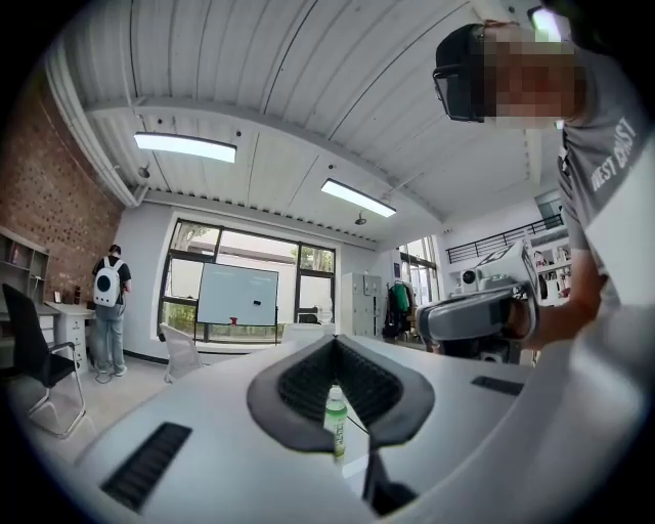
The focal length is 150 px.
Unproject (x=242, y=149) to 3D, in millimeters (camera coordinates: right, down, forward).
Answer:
(-1048, -1338, 1476)

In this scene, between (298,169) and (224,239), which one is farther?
(224,239)

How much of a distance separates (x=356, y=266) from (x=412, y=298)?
1.714 meters

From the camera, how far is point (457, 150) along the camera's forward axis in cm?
131.1

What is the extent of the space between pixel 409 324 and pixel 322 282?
8.151ft

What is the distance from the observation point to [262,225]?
2888mm

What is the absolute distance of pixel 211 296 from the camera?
6.283 ft

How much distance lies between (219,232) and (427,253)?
7.833 meters

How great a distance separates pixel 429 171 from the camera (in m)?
1.727

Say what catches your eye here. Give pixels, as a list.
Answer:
- small green-labelled bottle [335, 416]

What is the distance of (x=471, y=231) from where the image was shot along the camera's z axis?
19.410 ft

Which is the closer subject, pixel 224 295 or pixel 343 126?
pixel 343 126

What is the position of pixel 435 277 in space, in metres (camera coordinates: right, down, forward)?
(5.034, 0.793, 6.504)

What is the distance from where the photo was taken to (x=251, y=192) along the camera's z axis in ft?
7.481

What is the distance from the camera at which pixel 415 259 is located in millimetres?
5774

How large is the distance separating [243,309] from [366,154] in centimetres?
271.4

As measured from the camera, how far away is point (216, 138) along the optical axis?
49.34 inches
